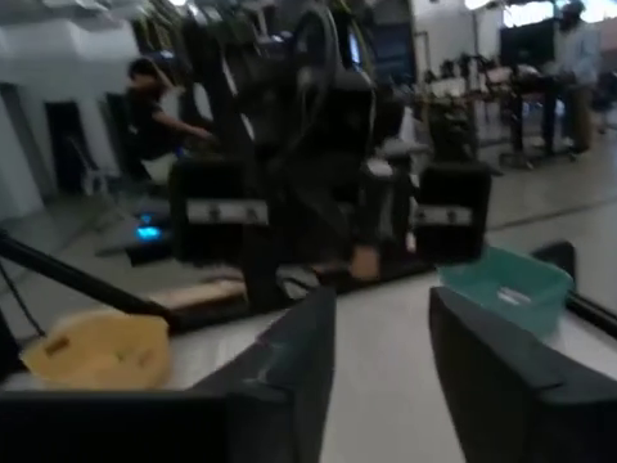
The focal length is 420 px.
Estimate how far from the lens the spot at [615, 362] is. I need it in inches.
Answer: ~15.5 inches.
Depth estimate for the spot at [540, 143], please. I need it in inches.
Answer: ~170.3 inches.
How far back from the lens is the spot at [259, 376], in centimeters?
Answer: ~6.2 centimeters.
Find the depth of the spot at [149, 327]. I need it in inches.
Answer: ~21.7 inches.
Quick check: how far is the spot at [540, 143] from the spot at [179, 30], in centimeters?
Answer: ~472.6 centimeters.
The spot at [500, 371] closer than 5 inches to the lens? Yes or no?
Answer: Yes.
